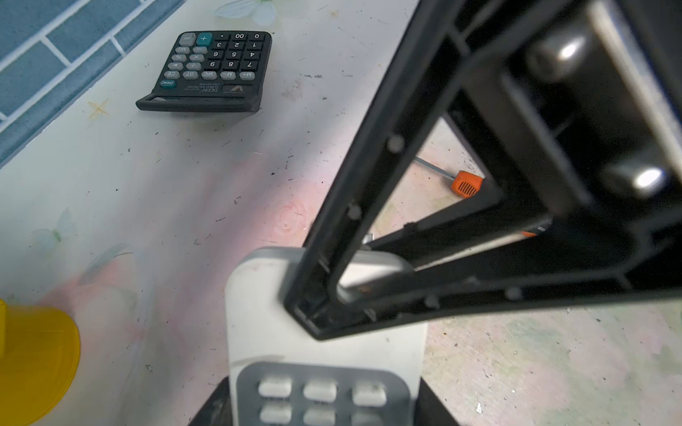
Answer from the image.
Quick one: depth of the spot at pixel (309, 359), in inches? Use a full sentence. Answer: The depth of the spot at pixel (309, 359) is 3.0 inches.
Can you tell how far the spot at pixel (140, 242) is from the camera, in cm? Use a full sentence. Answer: The estimated depth of the spot at pixel (140, 242) from the camera is 26.3 centimetres.
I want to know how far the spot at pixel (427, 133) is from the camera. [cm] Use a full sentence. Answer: The range from the camera to the spot at pixel (427, 133) is 5.2 centimetres.
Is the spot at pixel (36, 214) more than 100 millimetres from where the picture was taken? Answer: Yes.
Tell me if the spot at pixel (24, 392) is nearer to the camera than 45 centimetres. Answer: Yes.
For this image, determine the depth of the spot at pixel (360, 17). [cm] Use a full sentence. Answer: Relative to the camera, the spot at pixel (360, 17) sits at a depth of 38.4 centimetres.
